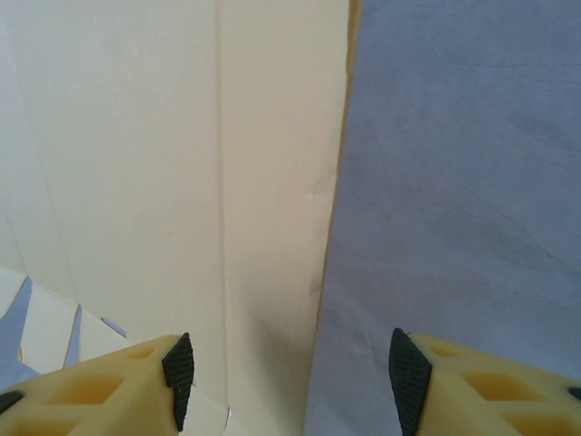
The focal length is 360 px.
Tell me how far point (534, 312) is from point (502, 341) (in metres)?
0.019

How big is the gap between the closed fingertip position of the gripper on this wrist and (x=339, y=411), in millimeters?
121

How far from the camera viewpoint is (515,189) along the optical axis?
0.186 meters

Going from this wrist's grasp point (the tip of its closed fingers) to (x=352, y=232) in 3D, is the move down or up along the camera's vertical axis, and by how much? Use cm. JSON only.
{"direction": "up", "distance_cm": 2.6}

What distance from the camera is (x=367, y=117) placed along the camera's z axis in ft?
0.837

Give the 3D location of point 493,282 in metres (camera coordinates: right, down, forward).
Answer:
(0.103, 0.031, 0.175)

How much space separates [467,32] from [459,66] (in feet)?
0.094

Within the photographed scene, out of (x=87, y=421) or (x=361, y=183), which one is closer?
(x=87, y=421)

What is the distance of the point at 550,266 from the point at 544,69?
0.383ft

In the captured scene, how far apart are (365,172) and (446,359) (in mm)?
176

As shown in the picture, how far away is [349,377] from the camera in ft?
0.634

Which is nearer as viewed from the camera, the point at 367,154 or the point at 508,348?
the point at 508,348

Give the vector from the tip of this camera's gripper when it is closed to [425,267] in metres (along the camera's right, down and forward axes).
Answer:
(0.075, -0.009, 0.102)

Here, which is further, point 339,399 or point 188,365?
point 339,399

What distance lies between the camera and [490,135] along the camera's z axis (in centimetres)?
20.4

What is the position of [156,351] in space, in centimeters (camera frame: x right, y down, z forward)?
(-2.9, 3.0, 7.9)

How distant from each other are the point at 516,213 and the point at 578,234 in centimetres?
2.7

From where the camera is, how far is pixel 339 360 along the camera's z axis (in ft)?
0.654

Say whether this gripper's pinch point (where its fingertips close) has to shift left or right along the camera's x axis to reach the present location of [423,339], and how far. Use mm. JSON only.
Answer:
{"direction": "right", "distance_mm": 31}

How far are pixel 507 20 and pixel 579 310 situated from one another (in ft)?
0.601

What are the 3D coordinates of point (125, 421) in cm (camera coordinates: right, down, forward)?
(-2.7, 3.4, 6.0)

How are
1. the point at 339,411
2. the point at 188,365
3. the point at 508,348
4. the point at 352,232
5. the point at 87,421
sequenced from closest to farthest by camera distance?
the point at 87,421, the point at 188,365, the point at 508,348, the point at 339,411, the point at 352,232

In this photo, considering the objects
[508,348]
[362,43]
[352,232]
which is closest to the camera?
[508,348]

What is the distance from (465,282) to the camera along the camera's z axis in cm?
18.2

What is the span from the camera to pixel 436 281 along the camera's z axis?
0.189m

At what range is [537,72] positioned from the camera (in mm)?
204

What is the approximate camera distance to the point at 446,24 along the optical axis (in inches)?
9.85
